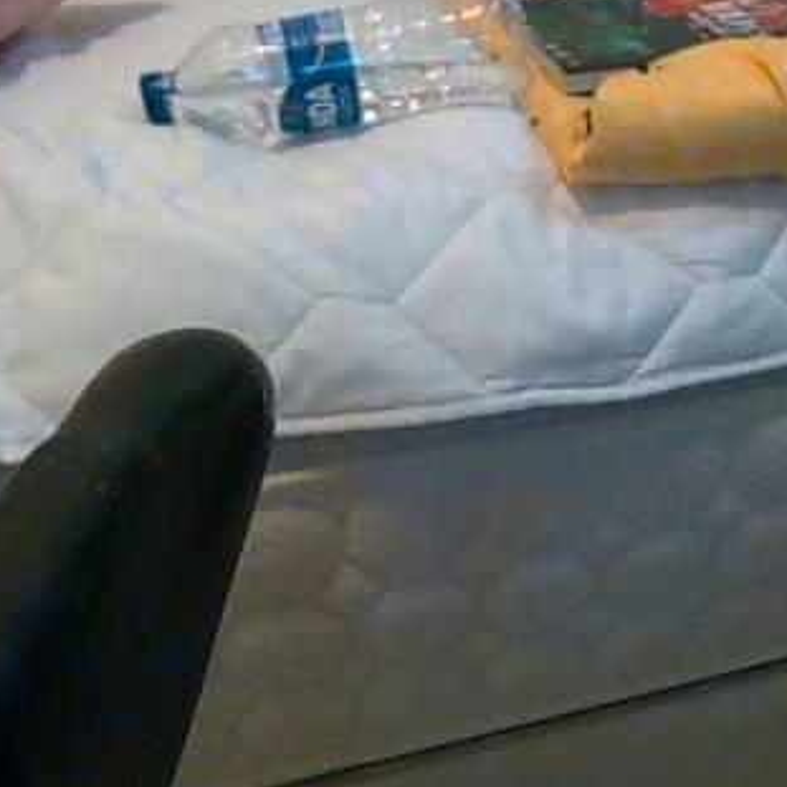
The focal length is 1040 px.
**how far away is the bottle from the camera in this shot
Measure in cm. Leave out the unit.**
53.0

**the bottle, width
Measure in cm. Leave out the unit.**
6.6

**Please, the length of the bottle (cm)? Leave out the unit.**
19.7

